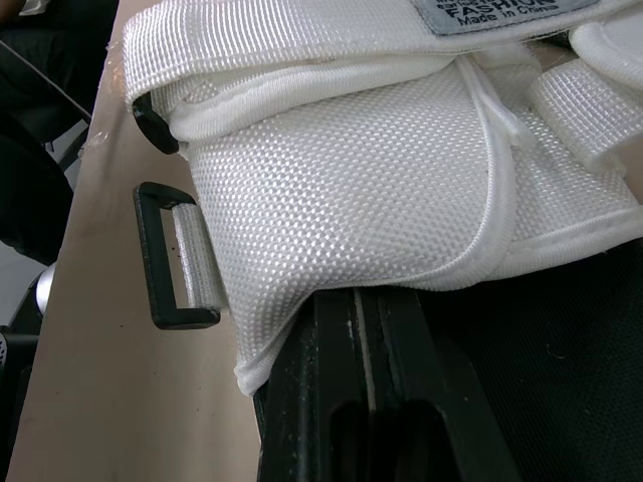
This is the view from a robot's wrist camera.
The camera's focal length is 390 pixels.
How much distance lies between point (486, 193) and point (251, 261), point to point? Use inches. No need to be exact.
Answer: ~2 inches
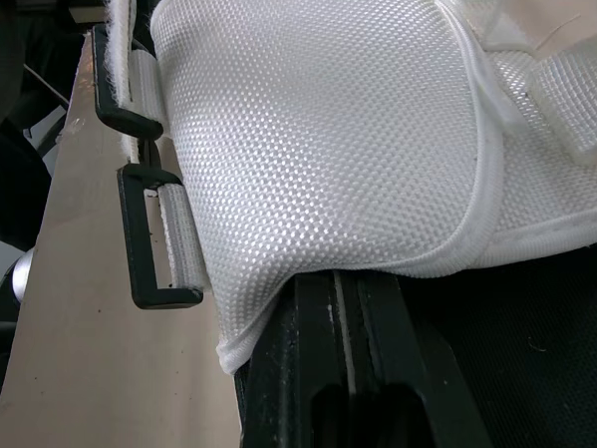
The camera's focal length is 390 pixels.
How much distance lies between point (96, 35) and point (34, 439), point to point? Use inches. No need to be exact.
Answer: ~5 inches
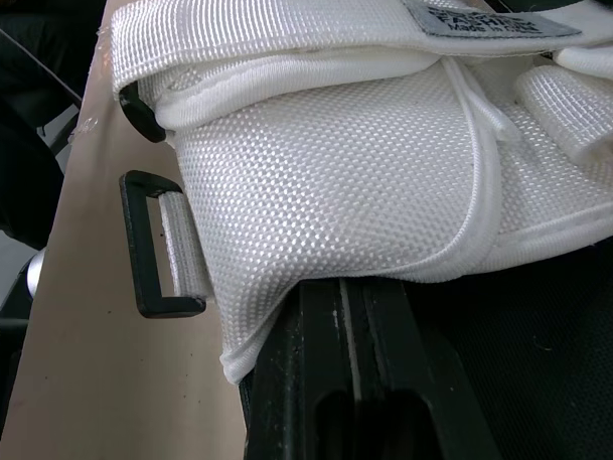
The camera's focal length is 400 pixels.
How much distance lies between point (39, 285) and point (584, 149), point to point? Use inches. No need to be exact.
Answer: ~8 inches
